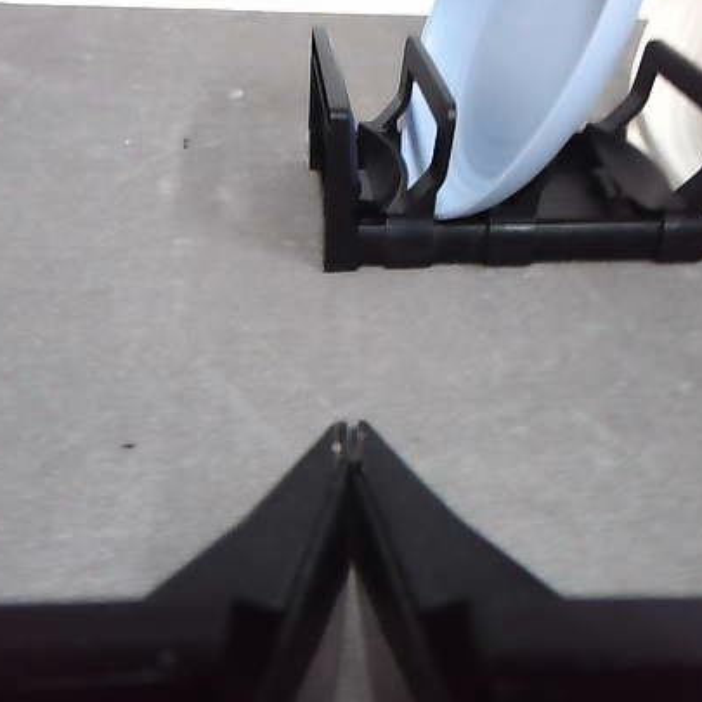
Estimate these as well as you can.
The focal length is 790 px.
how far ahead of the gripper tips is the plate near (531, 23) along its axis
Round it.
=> Something like 0.31 metres.
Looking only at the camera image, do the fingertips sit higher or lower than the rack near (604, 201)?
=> The fingertips are lower in the camera image.
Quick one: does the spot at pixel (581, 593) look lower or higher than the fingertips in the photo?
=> The spot at pixel (581, 593) is lower in the photo.
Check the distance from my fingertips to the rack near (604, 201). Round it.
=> 0.34 metres from the fingertips.
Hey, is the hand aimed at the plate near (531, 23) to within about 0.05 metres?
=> nope
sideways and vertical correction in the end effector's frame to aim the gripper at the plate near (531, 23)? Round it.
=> Move the gripper 0.09 metres to the right and 0.06 metres up.
